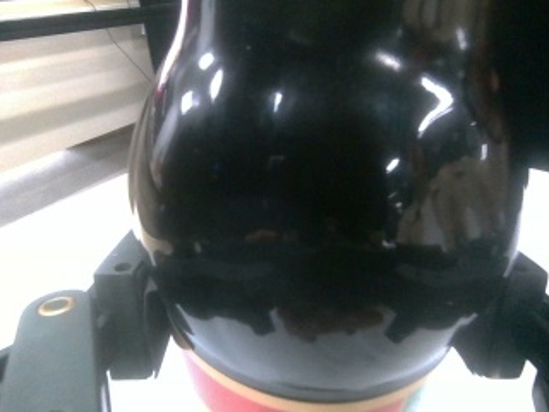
(1) More than 40 centimeters between the camera and the spot at pixel (9, 244)? Yes or no?
Solution: No
(2) From where this photo was taken, how far away is the spot at pixel (220, 145)? I need it in cm. No need to be exact.
Solution: 5
(3) Can you see whether the spot at pixel (292, 153) or the spot at pixel (55, 148) is farther from the camera?
Solution: spot at pixel (55, 148)
(4) Compute the depth of the spot at pixel (112, 146) in camera coordinates. I need it in cm. No need to be exact.
Solution: 187
(5) Distance of the spot at pixel (414, 378) from the lens? I need it in cm. No need to be exact.
Solution: 7
(6) Does the spot at pixel (376, 249) fall at a range of less than 10 centimeters from the camera? Yes or no?
Solution: Yes
(7) What is the distance between the spot at pixel (414, 378) and the spot at pixel (112, 146), measured point to point? I need it in cm. No need to be exact.
Solution: 202
